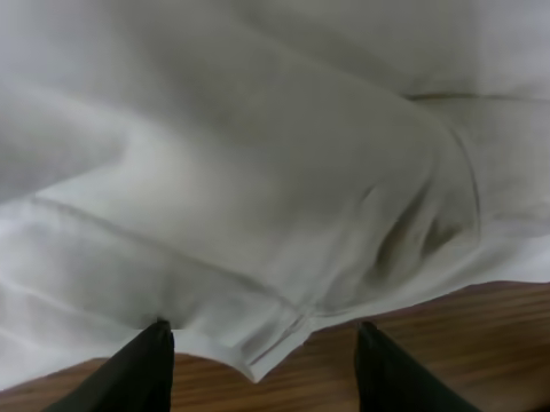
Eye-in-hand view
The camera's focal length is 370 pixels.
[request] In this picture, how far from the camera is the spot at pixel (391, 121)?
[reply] 11.3 cm
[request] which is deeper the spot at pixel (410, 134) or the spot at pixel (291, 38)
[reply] The spot at pixel (410, 134)
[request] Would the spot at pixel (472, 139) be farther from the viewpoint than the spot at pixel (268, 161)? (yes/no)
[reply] Yes
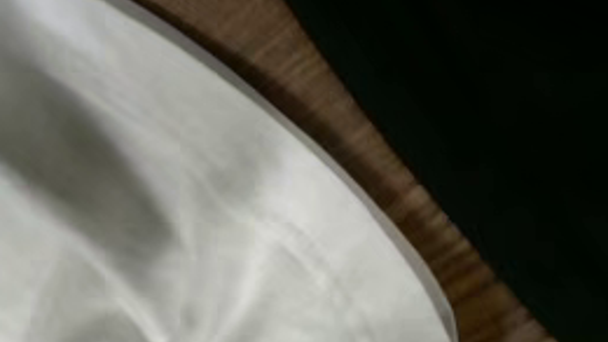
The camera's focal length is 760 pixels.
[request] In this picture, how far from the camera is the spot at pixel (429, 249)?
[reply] 18.4 cm
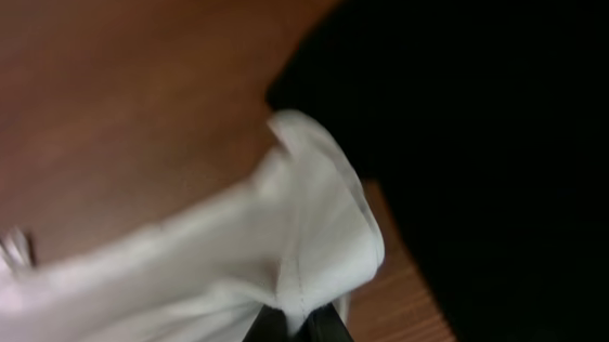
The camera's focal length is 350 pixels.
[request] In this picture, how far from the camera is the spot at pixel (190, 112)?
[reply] 44.9 cm
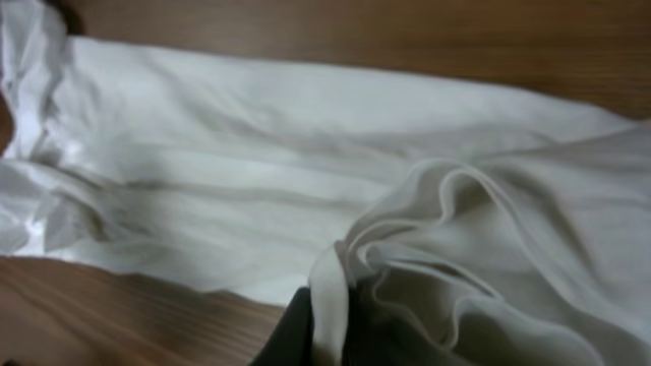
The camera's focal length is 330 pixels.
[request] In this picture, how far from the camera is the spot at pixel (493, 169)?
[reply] 15.0 cm
